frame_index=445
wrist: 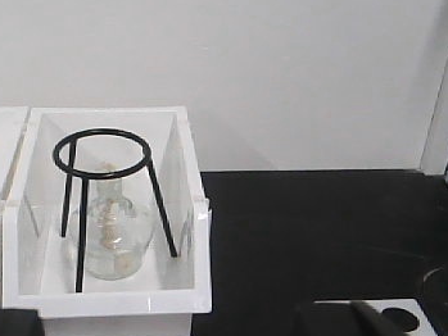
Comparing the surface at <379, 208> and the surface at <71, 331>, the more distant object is the surface at <379, 208>.
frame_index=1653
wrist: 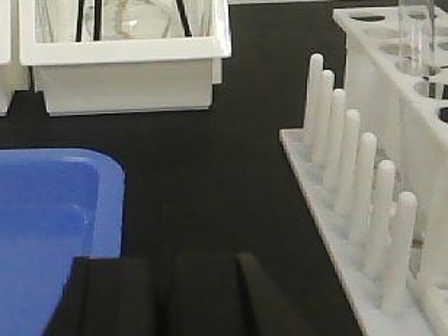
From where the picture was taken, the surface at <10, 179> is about 17.1 inches away.
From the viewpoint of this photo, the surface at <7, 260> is 15.6 inches away.
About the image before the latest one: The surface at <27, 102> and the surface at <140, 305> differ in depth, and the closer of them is the surface at <140, 305>.
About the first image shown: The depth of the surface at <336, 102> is 28.6 inches.
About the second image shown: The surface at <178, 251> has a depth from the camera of 16.1 inches.
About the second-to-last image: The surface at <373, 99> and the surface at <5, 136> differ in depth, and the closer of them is the surface at <5, 136>.
